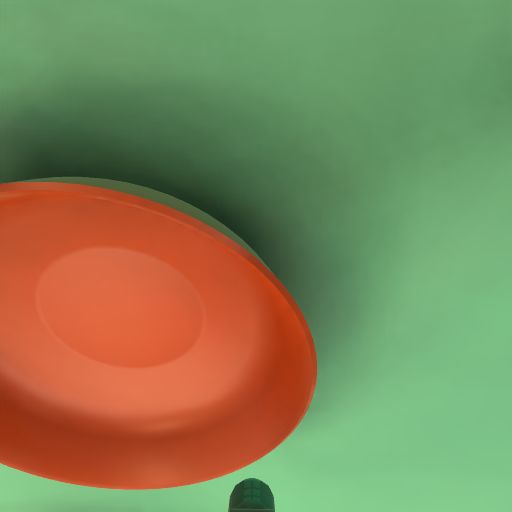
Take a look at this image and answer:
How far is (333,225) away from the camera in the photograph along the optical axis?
0.472 ft

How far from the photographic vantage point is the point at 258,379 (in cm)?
16.4

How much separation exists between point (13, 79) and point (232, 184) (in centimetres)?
6.4

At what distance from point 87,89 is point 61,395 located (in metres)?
0.118

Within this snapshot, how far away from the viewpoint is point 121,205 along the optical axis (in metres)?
0.126

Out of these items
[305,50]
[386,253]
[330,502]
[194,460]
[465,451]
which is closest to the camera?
[305,50]

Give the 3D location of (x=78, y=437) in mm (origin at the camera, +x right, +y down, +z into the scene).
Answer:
(-69, 71, 176)

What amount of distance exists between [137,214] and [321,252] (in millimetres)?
61

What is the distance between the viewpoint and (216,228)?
0.106 meters

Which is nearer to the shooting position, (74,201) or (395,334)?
(74,201)

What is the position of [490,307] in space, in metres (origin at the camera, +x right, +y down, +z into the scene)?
(0.085, 0.019, 0.164)

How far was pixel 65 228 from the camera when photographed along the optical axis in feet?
0.439

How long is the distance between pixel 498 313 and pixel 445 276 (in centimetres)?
2.9

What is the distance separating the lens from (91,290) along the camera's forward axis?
0.151m

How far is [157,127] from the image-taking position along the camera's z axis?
12.5 centimetres

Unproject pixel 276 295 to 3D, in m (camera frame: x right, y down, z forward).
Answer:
(0.006, 0.011, 0.125)

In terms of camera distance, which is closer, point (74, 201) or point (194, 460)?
point (74, 201)

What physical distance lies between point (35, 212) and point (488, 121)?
0.423 feet

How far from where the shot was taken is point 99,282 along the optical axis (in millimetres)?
149

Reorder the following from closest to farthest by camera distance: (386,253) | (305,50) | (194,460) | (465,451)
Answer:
(305,50)
(386,253)
(194,460)
(465,451)

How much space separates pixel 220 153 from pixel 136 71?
0.031m

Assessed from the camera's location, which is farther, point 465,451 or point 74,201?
point 465,451

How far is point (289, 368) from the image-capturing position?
146 mm
